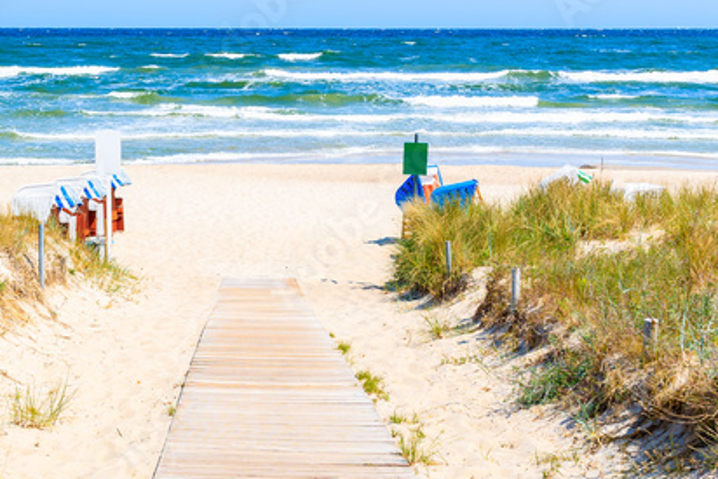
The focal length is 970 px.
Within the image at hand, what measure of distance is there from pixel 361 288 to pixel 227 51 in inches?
2194

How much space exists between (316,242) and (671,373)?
897 centimetres

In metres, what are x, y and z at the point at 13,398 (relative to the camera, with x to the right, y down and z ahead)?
(-2.28, 1.05, 6.11)

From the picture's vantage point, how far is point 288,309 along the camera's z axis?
9.38m

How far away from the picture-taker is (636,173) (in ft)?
75.4

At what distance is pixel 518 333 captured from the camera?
7729 mm

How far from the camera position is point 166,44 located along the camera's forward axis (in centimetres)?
7432

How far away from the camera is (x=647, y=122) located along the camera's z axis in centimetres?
3425

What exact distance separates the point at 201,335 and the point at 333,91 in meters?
33.9

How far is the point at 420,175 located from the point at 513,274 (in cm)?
720

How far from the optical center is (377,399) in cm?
683

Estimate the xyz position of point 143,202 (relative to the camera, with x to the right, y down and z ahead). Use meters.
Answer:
(-3.99, -0.69, 17.61)

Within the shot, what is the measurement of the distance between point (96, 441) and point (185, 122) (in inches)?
1070

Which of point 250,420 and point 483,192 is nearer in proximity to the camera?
point 250,420

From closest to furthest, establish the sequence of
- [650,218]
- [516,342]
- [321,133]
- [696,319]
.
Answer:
[696,319]
[516,342]
[650,218]
[321,133]

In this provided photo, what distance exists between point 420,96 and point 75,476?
36.5 metres

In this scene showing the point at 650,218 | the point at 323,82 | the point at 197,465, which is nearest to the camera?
the point at 197,465

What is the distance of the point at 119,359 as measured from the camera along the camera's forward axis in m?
7.61

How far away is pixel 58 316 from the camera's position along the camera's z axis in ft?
27.3

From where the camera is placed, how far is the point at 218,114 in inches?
1348

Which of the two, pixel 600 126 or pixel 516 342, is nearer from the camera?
pixel 516 342

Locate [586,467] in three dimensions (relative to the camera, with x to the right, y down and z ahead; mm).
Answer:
(1213, 1256, 5618)

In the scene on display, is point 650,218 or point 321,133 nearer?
point 650,218
